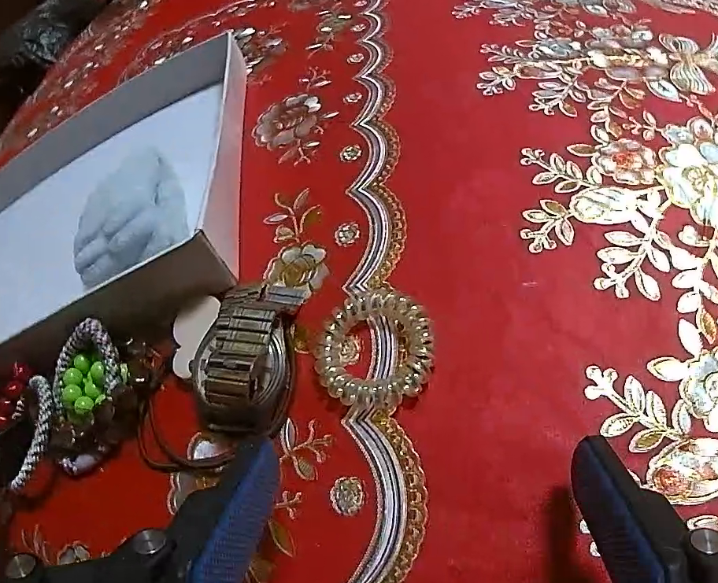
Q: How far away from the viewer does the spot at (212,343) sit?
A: 16.7 centimeters.
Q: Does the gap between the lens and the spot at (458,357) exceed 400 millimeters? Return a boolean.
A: False
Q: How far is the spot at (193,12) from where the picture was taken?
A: 49.4 centimeters.
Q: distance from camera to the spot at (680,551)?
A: 6.1 centimeters.
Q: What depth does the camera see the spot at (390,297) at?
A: 17.4 centimeters.
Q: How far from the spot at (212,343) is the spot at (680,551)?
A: 15.3 centimeters.
